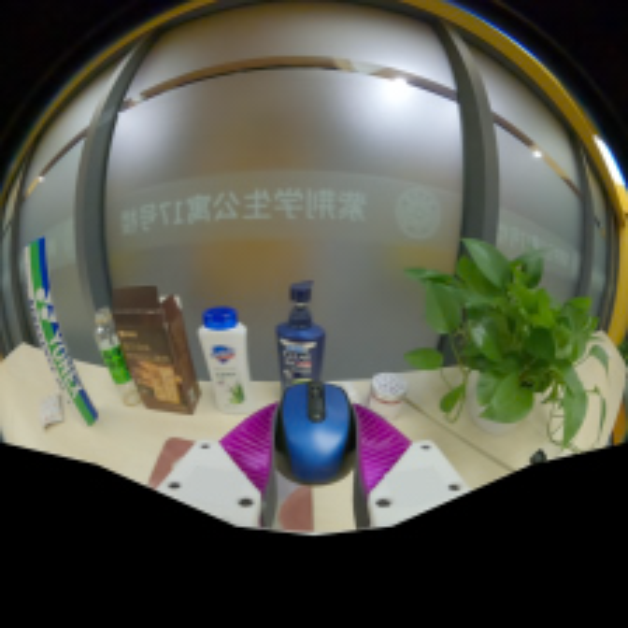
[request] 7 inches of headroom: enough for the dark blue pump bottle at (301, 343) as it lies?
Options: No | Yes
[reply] No
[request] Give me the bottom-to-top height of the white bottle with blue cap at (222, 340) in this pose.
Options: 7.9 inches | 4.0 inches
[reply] 7.9 inches
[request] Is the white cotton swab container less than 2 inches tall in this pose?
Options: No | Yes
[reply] No
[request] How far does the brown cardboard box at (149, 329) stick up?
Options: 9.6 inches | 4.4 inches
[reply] 9.6 inches
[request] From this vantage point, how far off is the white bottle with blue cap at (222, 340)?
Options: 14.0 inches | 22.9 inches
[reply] 14.0 inches
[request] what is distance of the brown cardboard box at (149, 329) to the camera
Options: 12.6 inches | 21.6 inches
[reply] 12.6 inches
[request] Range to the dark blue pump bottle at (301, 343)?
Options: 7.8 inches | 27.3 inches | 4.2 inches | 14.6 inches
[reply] 14.6 inches
